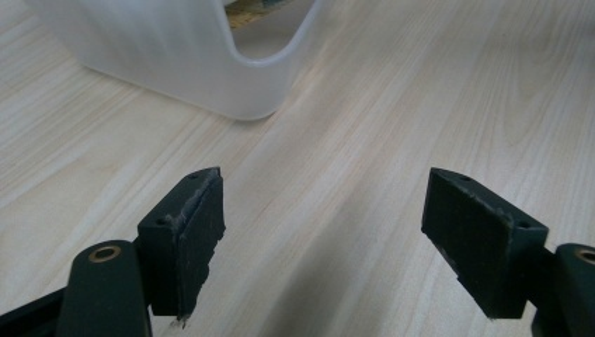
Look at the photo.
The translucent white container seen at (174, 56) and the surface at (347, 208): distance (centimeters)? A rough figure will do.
11
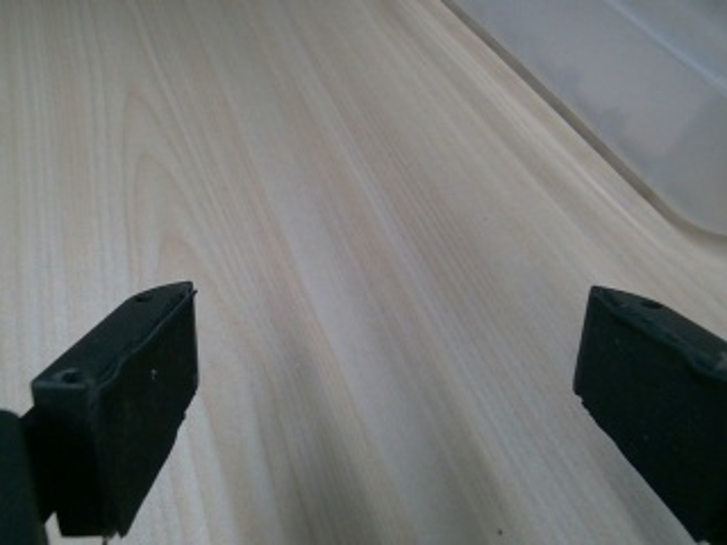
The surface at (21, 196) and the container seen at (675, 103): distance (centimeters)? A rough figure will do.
22
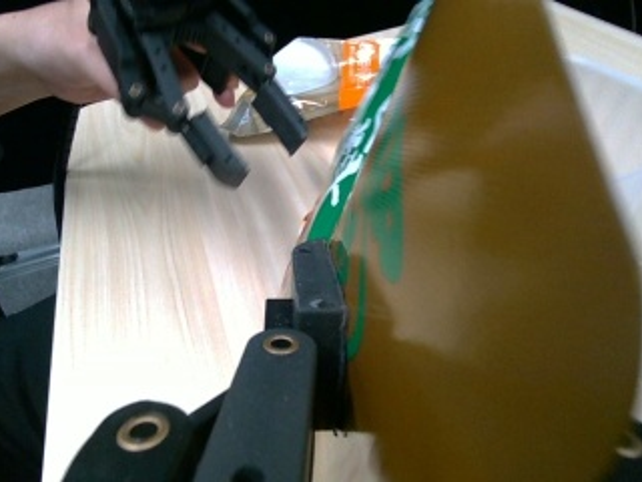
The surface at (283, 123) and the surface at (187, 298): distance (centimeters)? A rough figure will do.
13
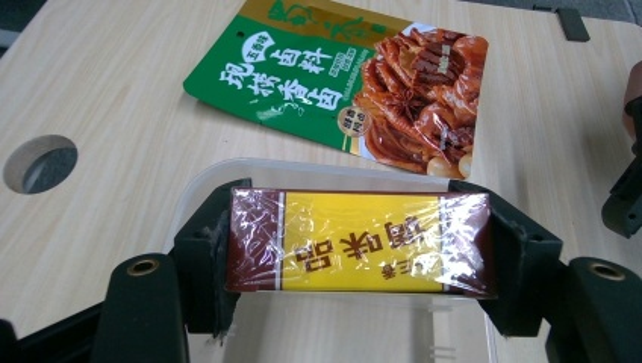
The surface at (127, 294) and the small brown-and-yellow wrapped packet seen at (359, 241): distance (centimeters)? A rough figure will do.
5
